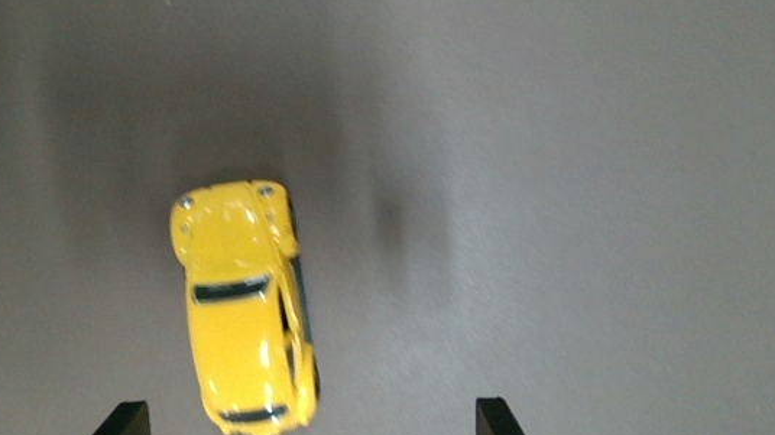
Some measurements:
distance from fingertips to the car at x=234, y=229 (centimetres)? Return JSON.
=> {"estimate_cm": 6.9}
